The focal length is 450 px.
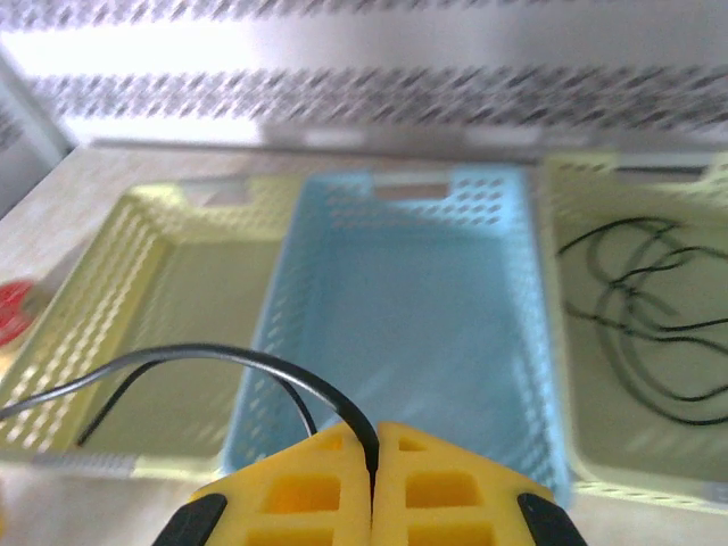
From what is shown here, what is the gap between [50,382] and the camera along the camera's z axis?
0.389m

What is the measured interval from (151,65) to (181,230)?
0.252 m

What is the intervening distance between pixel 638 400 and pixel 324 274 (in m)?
0.297

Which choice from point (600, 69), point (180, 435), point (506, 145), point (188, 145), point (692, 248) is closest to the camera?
point (180, 435)

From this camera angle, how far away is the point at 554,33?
1.446ft

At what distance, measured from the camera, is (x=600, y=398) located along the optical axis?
34.8cm

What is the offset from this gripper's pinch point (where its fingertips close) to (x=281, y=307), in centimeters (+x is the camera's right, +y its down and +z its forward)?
(-6.9, -1.1, 28.0)

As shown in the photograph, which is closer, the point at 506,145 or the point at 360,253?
the point at 360,253

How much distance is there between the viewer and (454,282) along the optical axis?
1.437ft

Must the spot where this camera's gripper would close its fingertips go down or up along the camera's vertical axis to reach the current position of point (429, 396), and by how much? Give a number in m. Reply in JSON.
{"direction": "down", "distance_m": 0.063}

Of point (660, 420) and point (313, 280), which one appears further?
point (313, 280)

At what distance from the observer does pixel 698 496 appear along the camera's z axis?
0.230 meters

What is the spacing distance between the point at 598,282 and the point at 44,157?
0.863 metres

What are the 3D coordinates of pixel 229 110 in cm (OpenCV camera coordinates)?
(-19.0, -23.5, 62.7)

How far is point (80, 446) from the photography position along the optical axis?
393mm

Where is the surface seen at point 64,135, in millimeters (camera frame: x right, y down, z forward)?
(-515, -244, 759)

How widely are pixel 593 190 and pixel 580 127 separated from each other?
0.117 m

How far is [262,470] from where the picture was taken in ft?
0.231

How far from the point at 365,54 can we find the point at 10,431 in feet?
1.631

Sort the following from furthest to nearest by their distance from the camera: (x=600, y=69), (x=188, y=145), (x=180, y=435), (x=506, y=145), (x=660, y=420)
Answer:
1. (x=188, y=145)
2. (x=506, y=145)
3. (x=600, y=69)
4. (x=180, y=435)
5. (x=660, y=420)

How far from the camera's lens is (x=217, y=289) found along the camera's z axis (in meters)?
0.483

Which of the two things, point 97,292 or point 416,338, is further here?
point 97,292

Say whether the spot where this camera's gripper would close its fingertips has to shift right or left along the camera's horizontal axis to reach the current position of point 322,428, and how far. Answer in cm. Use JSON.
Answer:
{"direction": "left", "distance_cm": 3.5}

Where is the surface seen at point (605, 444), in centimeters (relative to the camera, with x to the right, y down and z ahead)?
(17.8, 12.3, 32.7)

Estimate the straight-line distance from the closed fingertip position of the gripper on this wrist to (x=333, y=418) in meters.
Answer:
0.290

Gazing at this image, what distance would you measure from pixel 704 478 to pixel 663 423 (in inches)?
1.57

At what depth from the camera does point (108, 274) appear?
451 millimetres
